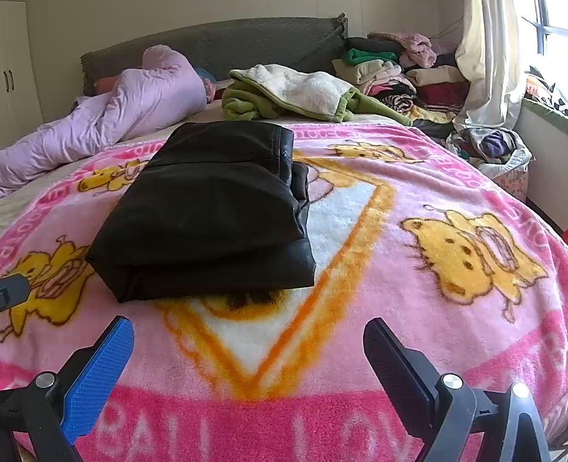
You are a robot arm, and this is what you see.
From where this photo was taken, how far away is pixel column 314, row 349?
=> 21.4 cm
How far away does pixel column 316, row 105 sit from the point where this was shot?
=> 95.1 cm
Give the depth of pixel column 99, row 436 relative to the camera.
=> 14.0 cm
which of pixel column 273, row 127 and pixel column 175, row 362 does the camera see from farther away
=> Pixel column 273, row 127
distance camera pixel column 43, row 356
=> 18.1 cm
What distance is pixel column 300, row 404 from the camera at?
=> 17.7 cm
